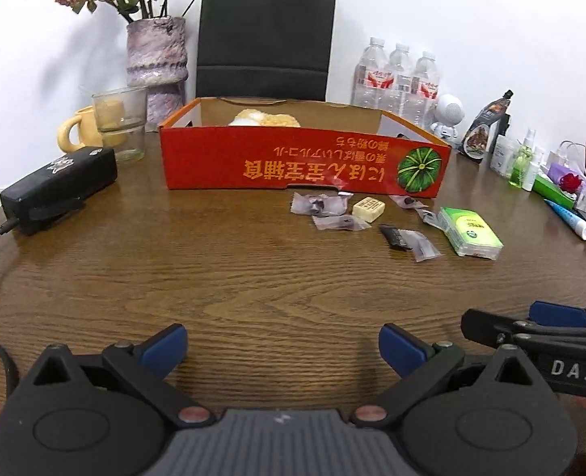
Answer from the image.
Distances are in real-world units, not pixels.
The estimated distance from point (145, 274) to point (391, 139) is 27.4 cm.
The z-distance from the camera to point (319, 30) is 47.8 cm.
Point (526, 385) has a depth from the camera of 6.1 cm.
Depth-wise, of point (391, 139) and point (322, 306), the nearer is point (322, 306).
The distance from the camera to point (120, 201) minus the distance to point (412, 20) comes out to -26.2 cm.
